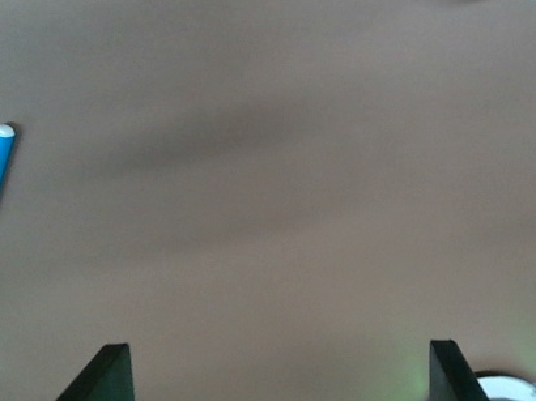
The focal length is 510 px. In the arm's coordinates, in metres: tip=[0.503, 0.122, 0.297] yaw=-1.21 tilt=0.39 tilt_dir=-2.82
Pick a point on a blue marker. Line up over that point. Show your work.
Blue marker: at (4, 133)
Where the gripper would land: (301, 64)
Offset right in the picture ≈ -0.260 m
Offset up in the picture ≈ -0.054 m
Picture right, in the arm's axes = (cos(yaw), sin(yaw)) = (cos(-1.21), sin(-1.21)) = (0.353, -0.936)
Picture up, in the arm's axes = (-sin(yaw), cos(yaw)) = (0.936, 0.353)
Move = offset right × picture right + offset up × picture up = -0.260 × (0.353, -0.936) + (-0.054) × (0.936, 0.353) = (-0.142, 0.224) m
New position = tip + move = (0.503, 0.122) + (-0.142, 0.224) = (0.361, 0.346) m
Distance to move = √((-0.142)² + 0.224²) = 0.265 m
Lined up to begin with (within 0.02 m)? 0.265 ≥ 0.02, so no
